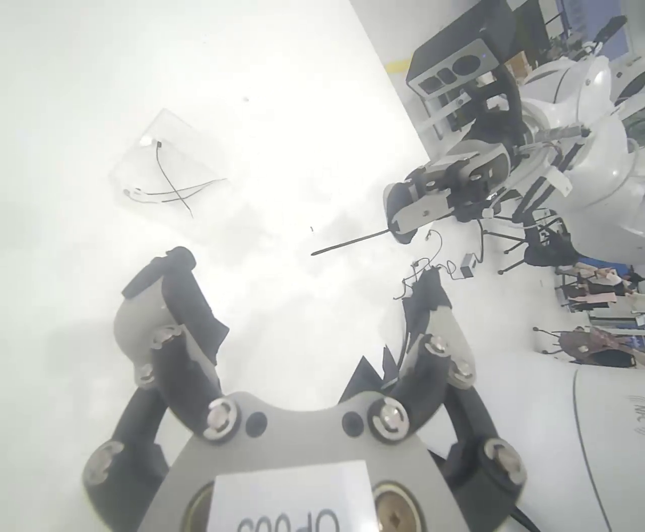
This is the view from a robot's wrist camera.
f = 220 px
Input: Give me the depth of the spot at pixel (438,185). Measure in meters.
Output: About 0.202 m from the camera.
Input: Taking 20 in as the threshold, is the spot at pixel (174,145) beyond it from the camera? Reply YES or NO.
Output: NO
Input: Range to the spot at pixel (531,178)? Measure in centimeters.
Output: That's 22.4 cm.
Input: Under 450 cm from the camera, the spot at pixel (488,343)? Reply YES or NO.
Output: YES
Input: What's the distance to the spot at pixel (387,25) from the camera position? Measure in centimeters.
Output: Maybe 217.0 cm.
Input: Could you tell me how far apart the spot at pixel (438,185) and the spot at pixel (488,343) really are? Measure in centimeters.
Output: I'd say 287.0 cm.
